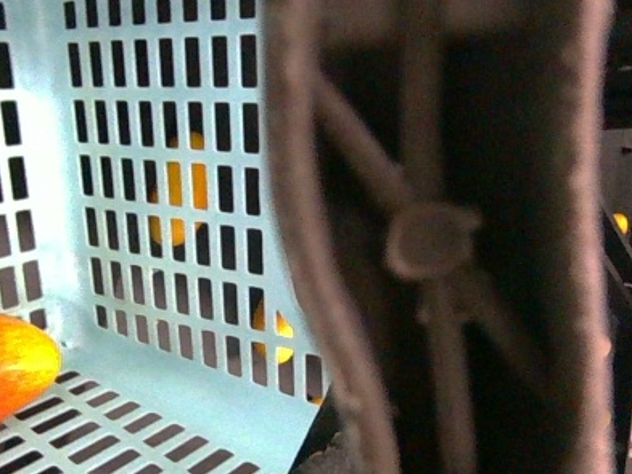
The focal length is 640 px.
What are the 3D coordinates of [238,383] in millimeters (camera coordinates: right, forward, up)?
(-36, 299, -69)

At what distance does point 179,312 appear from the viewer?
31.7 cm

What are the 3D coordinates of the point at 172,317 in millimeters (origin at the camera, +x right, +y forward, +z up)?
(-71, 317, -40)

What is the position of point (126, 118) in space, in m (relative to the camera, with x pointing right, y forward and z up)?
(-0.090, 0.305, 0.056)

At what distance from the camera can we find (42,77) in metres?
0.314

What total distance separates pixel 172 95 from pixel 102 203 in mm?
75

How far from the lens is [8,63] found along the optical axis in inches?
11.99

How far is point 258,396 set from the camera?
29.5 cm

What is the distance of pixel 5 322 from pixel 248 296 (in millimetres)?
107

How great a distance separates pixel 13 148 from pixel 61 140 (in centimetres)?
2.4

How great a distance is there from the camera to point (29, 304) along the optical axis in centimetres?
33.3

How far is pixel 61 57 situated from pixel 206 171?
96mm

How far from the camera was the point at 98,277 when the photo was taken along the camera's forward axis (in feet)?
1.125

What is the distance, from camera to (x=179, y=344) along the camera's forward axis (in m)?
0.323

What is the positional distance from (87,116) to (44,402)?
0.460 ft

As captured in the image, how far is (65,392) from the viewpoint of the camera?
12.31 inches

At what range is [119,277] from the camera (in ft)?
1.089

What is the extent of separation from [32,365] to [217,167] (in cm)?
11.7
